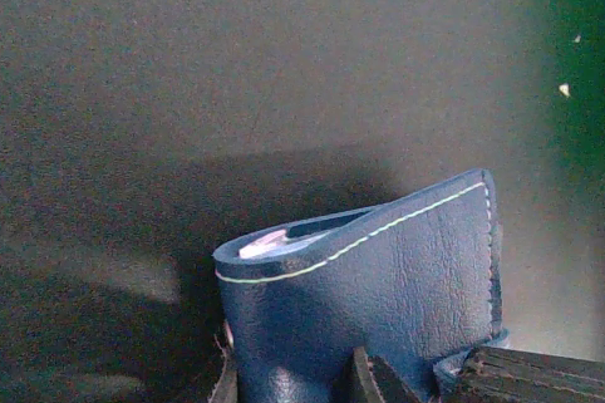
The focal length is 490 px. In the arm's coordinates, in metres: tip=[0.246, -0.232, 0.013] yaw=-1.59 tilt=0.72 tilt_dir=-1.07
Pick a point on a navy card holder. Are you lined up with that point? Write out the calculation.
Navy card holder: at (393, 269)
Spot straight below the gripper: (296, 379)
Error right in the image ≈ 0.014 m
Error up in the image ≈ 0.022 m
Image right, in the arm's axes = (cos(yaw), sin(yaw)) = (cos(-1.59), sin(-1.59)) = (-0.019, -1.000)
Image up, in the arm's axes = (-sin(yaw), cos(yaw)) = (1.000, -0.019)
Move = error right × image right + error up × image up = 0.014 × (-0.019, -1.000) + 0.022 × (1.000, -0.019) = (0.022, -0.014) m
New position = tip + move = (0.246, -0.232) + (0.022, -0.014) = (0.268, -0.246) m
Distance to move = √(0.022² + (-0.014)²) = 0.026 m
Lined up (within 0.02 m)? 0.026 ≥ 0.02, so no
